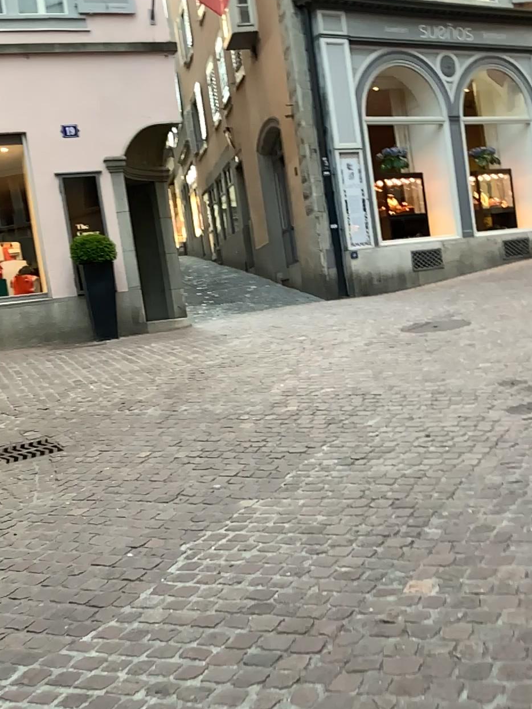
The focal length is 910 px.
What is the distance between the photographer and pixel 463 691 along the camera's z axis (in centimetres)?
234

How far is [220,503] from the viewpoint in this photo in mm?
4465

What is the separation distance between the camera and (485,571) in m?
3.09

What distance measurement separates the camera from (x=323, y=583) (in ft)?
10.7

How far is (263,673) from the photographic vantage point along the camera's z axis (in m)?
2.65

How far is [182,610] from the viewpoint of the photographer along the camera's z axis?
3.23 meters

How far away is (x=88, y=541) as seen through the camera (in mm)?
4144

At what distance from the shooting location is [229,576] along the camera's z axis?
349cm

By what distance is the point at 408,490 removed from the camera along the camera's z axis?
4.19 metres
